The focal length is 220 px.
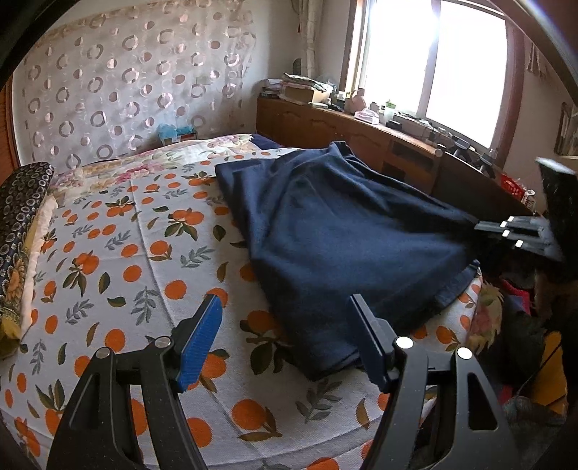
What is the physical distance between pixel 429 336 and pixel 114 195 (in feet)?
1.433

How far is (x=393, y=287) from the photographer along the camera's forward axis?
0.161 meters

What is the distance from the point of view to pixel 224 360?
13.3 centimetres

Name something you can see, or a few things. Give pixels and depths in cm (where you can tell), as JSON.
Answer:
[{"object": "navy blue garment", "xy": [324, 231], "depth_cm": 21.3}, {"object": "wooden cabinet", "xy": [346, 133], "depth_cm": 134.5}, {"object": "patterned pillow", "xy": [17, 216]}, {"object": "bright window", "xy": [434, 62]}, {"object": "orange-print bedsheet", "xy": [119, 253], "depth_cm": 18.8}]

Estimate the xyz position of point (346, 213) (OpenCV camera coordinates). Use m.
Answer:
(0.068, -0.033, 0.234)

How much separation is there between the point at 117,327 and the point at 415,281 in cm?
24.5

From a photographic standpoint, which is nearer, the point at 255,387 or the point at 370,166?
the point at 255,387

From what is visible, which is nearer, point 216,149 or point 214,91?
point 216,149

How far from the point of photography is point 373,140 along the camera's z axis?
122.0cm

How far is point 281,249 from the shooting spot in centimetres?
19.5

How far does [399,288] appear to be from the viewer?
16.0 cm

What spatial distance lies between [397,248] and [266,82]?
223.8cm

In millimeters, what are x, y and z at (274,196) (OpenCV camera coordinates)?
(-11, -56, 260)

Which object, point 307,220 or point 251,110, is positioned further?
point 251,110

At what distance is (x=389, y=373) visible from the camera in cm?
6.3

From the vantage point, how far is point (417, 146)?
100.8 centimetres

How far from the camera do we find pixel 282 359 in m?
0.140

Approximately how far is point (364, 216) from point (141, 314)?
23.5cm
